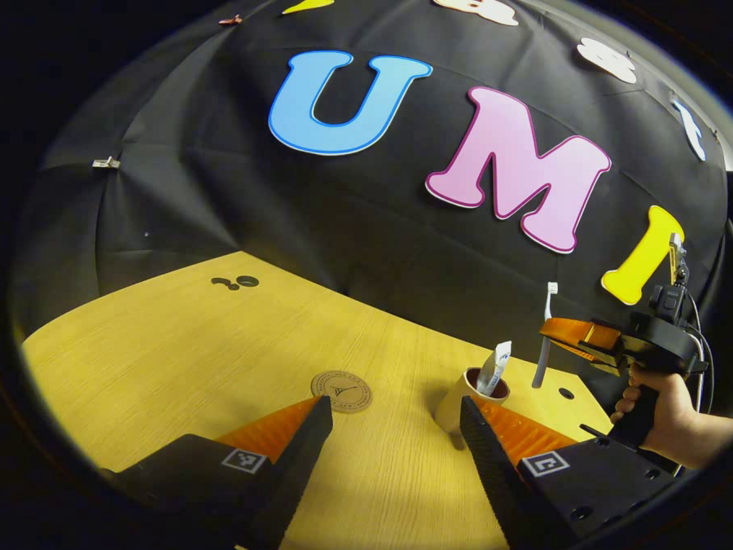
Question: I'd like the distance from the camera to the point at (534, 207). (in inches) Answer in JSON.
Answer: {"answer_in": 17.0}

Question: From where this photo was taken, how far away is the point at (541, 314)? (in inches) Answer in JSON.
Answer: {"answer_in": 20.3}

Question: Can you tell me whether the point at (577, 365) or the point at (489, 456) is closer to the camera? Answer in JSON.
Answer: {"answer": "point at (489, 456)"}

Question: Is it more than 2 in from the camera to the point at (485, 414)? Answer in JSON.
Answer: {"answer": true}

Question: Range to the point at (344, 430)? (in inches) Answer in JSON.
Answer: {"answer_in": 10.6}

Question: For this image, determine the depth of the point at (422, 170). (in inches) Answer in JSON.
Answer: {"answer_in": 18.4}

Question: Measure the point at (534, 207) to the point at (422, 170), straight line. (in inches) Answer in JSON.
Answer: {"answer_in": 9.6}

